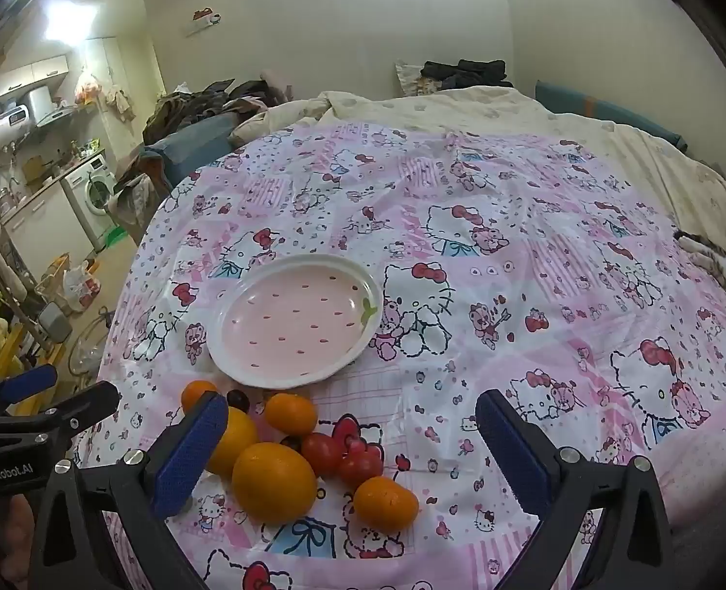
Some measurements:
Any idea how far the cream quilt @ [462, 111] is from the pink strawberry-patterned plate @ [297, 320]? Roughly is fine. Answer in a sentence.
The segment joining the cream quilt @ [462, 111] and the pink strawberry-patterned plate @ [297, 320] has a length of 113 centimeters.

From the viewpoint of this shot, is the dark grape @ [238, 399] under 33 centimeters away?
yes

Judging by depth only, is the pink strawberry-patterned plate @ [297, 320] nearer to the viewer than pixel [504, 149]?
yes

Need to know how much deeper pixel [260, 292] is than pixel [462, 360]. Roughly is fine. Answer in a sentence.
Relative to the camera, pixel [260, 292] is deeper than pixel [462, 360] by 10 centimeters.

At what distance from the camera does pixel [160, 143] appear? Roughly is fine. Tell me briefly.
Measured from the camera, pixel [160, 143] is 46 centimeters away.

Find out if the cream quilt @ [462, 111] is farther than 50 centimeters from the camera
yes

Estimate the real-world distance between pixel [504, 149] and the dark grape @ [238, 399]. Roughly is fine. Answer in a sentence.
Taking depth into account, pixel [504, 149] and the dark grape @ [238, 399] are 75 centimeters apart.

